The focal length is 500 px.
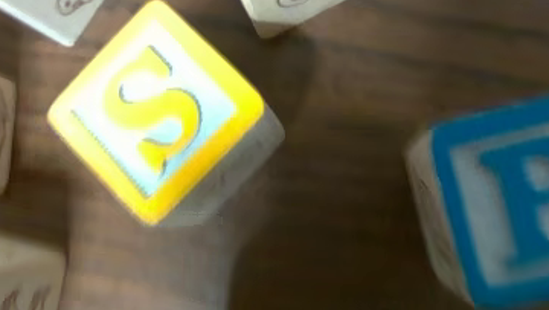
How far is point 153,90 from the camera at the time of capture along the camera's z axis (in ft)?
0.29

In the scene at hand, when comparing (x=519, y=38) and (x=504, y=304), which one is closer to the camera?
(x=504, y=304)

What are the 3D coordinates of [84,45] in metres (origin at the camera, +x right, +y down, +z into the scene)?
(-0.047, -0.027, 0.124)

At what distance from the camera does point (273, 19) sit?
0.11m

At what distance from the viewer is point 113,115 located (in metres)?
0.09

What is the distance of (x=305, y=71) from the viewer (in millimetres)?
115

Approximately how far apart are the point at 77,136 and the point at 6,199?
0.05 m

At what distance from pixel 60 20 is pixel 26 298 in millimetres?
63

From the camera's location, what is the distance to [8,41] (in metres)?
0.13

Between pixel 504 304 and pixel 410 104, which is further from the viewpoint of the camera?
pixel 410 104

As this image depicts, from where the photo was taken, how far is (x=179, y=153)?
0.283 feet

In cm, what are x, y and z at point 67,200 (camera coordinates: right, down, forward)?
(-5.0, 1.1, 12.0)

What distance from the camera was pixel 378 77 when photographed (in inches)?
4.44

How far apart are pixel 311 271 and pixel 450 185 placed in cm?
4.2

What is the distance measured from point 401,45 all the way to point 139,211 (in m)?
0.07

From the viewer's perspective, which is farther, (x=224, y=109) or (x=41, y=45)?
(x=41, y=45)

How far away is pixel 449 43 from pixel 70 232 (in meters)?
0.10

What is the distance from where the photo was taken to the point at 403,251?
0.11 m

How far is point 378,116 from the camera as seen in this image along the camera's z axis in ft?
0.37

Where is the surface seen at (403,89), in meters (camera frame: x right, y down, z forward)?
(0.029, -0.015, 0.112)
